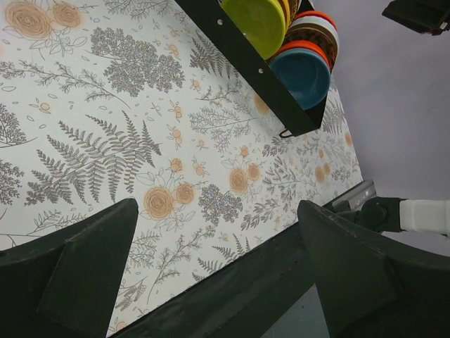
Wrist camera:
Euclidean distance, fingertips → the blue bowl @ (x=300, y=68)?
Roughly 40.2 cm.
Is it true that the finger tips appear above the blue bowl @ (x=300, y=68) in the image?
No.
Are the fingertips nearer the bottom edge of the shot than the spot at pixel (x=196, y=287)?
No.
